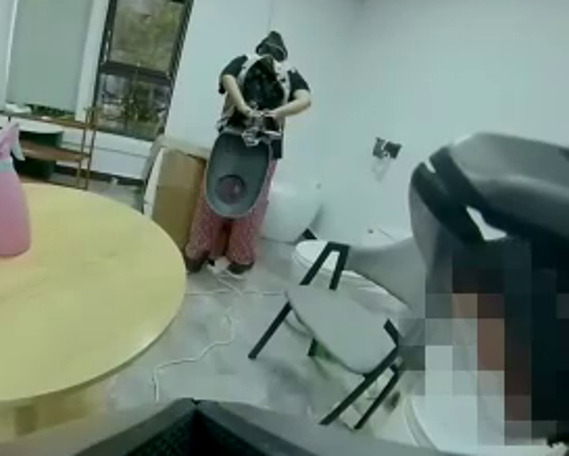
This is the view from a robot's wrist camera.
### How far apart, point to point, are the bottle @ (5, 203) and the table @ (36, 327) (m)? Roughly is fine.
0.2 metres

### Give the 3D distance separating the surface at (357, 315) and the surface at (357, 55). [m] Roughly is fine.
2.4 metres

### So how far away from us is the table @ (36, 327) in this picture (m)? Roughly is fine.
0.3 metres

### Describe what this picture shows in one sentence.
A person stands in a white-walled room holding a dark grey basin-like object, with a round table, a pink bottle and a light grey chair with black legs nearby.

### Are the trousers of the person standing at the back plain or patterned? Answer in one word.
Patterned

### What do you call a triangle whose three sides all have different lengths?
A scalene triangle

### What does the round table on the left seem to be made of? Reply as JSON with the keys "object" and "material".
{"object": "round table", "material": "wood"}

